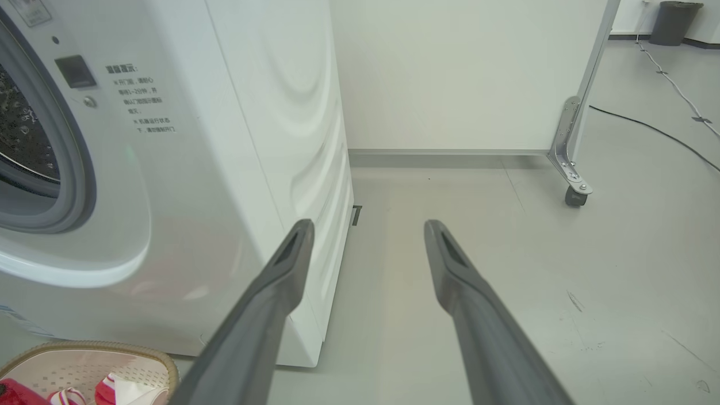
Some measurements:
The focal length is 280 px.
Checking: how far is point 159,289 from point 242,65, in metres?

0.279 metres.

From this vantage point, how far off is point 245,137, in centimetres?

24.8 centimetres.

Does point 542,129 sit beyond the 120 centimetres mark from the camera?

No.

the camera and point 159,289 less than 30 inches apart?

Yes.

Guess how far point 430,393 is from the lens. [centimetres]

41.9 centimetres.

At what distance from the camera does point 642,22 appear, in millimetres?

2423 millimetres.

